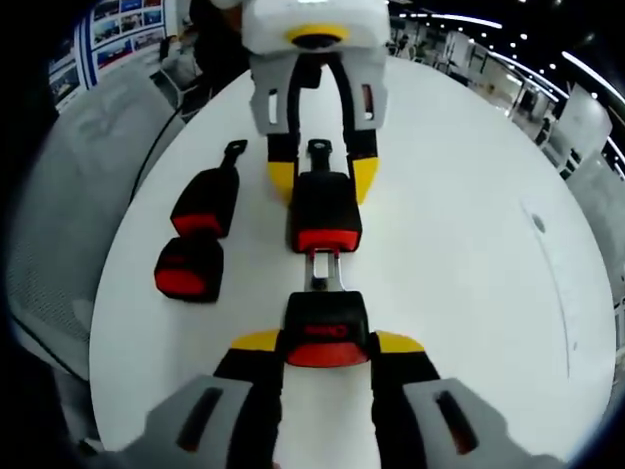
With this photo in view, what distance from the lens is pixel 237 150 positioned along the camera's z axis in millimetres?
236

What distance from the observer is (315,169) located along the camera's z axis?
0.211 metres

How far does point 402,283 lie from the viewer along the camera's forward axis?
15.1 centimetres

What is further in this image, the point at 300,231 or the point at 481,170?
the point at 481,170

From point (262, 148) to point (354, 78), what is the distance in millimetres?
162

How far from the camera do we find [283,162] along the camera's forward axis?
0.494ft

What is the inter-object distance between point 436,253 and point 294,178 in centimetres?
13.9

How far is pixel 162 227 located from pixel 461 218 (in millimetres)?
318

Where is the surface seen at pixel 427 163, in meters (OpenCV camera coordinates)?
(0.152, -0.096, 0.242)

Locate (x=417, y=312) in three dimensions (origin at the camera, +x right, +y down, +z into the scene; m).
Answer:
(0.079, 0.059, 0.138)

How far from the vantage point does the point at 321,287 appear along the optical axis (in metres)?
0.141

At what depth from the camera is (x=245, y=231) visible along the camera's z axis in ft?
0.579

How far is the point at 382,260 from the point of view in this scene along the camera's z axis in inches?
6.42

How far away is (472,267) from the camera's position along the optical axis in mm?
158

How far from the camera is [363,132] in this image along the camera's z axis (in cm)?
13.5

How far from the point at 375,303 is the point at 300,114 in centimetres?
30.0

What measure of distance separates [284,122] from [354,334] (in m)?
0.141

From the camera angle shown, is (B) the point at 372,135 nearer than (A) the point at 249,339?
No

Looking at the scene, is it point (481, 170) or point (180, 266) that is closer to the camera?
point (180, 266)

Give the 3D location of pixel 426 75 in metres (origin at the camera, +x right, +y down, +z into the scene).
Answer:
(0.541, -0.779, 0.697)

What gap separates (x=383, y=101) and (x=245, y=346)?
0.552 ft

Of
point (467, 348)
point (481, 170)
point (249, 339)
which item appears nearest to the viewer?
point (249, 339)

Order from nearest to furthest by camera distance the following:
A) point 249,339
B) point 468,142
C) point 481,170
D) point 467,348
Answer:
point 249,339
point 467,348
point 481,170
point 468,142
